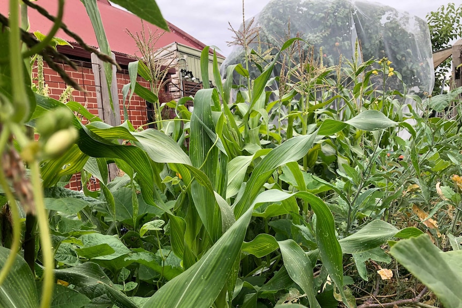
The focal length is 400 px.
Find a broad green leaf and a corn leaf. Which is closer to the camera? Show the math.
Broad green leaf: at (129, 159), depth ≈ 104.4 cm
Corn leaf: at (270, 165), depth ≈ 123.9 cm
Compare the depths: 104.4 < 123.9
Answer: broad green leaf
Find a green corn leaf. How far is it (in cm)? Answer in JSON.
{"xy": [205, 160], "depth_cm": 123.6}
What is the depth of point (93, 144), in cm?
95.3
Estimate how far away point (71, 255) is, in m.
1.077
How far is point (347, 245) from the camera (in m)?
1.157
